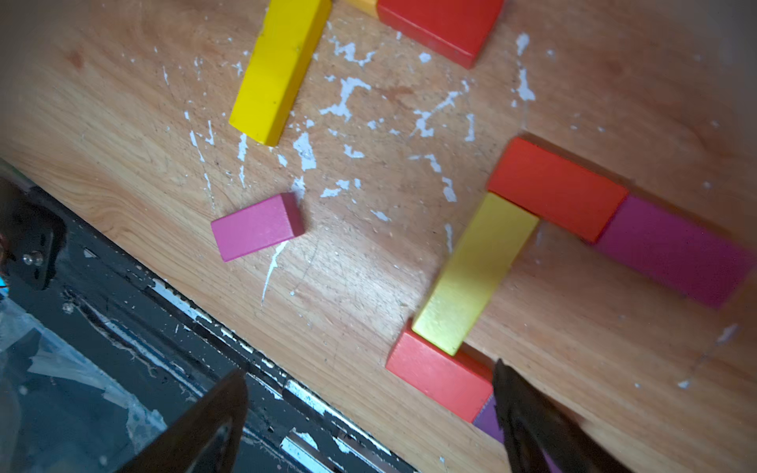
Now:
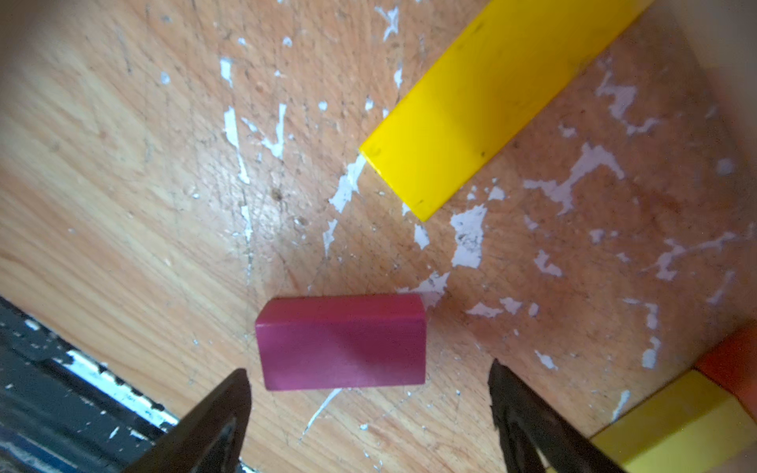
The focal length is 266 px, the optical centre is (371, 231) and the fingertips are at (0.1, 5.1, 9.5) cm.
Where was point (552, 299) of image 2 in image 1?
[365, 172]
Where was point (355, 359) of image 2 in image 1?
[255, 229]
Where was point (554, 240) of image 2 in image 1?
[349, 136]
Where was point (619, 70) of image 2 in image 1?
[341, 39]
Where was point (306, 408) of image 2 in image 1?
[259, 286]
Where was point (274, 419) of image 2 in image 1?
[245, 298]
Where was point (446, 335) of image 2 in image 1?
[315, 215]
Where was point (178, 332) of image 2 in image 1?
[191, 251]
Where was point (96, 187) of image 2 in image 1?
[152, 185]
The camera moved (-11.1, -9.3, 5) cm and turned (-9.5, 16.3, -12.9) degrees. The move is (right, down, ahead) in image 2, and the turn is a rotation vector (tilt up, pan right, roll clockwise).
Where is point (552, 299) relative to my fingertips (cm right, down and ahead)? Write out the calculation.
Match in image 1: (365, 172)
Lens distortion: small
With the camera's turn undone = (365, 172) rotated by (9.5, -16.3, 12.9) degrees = (305, 111)
Disparity in x = 305 - 552 = -247 px
Pixels from centre = 305 - 371 = -66 px
Depth = (focal length × move right - pixels from centre × move ahead) / disparity = (266 × (-11.1) - (-66) × 5) / (-247) = (-2952.6 - (-330)) / (-247) = -2622.6 / (-247) = 10.6 cm
Right of the camera ≈ 7.3 cm
Down from the camera ≈ 2.5 cm
Offset = (right, down, depth) - fingertips = (7.3, 2.5, 10.6) - (0.1, 5.1, 9.5) = (7.2, -2.6, 1.1) cm
Would closing now pinch that exact spot? no
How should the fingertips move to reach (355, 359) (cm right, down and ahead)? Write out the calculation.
Match in image 1: (255, 229)
Lens distortion: small
With the camera's turn undone = (255, 229) rotated by (9.5, -16.3, 12.9) degrees = (155, 138)
Disparity in y = 138 - 359 = -221 px
Pixels from centre = 138 - 231 = -93 px
Depth = (focal length × move down - pixels from centre × move ahead) / disparity = (266 × (-9.3) - (-93) × 5) / (-221) = (-2473.8 - (-465)) / (-221) = -2008.8 / (-221) = 9.1 cm
Right of the camera ≈ -0.5 cm
Down from the camera ≈ 4.1 cm
Offset = (right, down, depth) - fingertips = (-0.5, 4.1, 9.1) - (0.1, 5.1, 9.5) = (-0.6, -1.0, -0.4) cm
Would closing now pinch that exact spot? maybe
